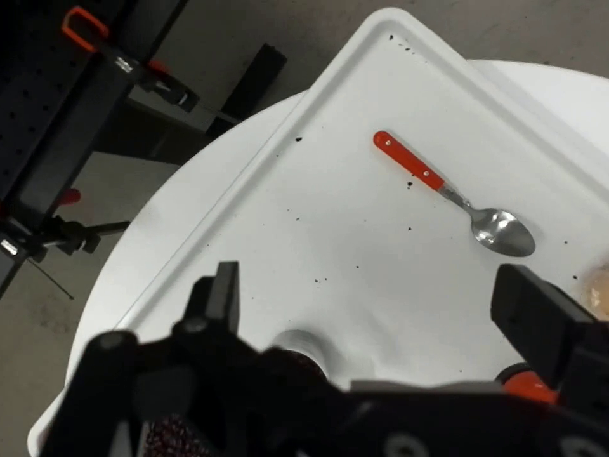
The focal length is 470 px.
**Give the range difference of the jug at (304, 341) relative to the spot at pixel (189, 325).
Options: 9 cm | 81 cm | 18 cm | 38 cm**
38 cm

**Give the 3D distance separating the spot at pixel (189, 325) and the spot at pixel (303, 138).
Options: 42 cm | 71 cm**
42 cm

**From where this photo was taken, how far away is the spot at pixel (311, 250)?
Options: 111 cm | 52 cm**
52 cm

